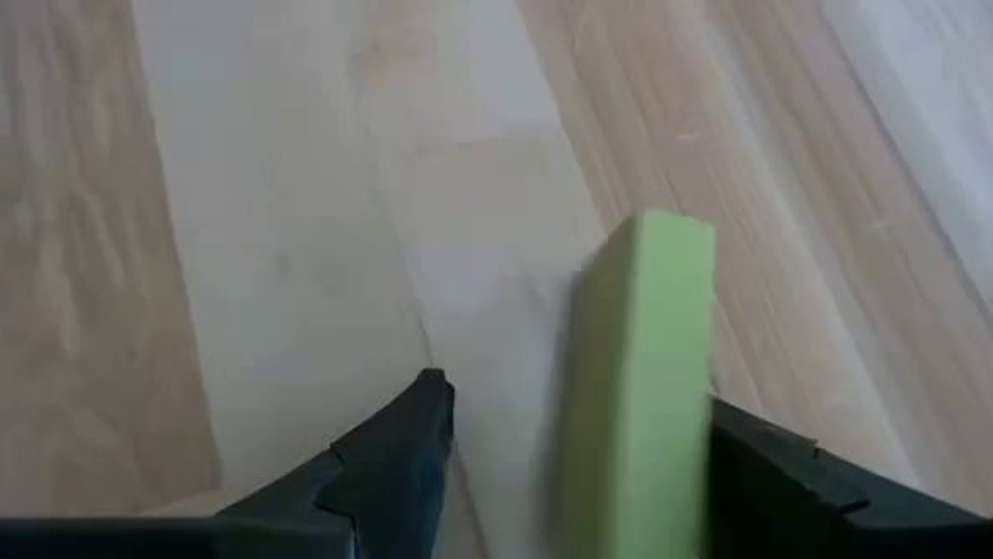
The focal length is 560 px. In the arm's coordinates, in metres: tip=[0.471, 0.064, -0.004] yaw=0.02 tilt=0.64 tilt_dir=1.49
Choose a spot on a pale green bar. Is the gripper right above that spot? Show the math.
Pale green bar: pixel (636, 408)
Where the gripper would land: (560, 404)
Gap right in the image ≈ 0.007 m
Gap up in the image ≈ -0.003 m
Image right, in the arm's axes = (cos(yaw), sin(yaw)) = (cos(0.02), sin(0.02)) = (1.000, 0.020)
Image up, in the arm's axes = (-sin(yaw), cos(yaw)) = (-0.020, 1.000)
Move = gap right × image right + gap up × image up = 0.007 × (1.000, 0.020) + (-0.003) × (-0.020, 1.000) = (0.007, -0.003) m
Target = tip + move = (0.471, 0.064) + (0.007, -0.003) = (0.478, 0.061) m
Distance to move = √(0.007² + (-0.003)²) = 0.008 m
Lined up (within 0.02 m)? 0.008 < 0.02, so yes
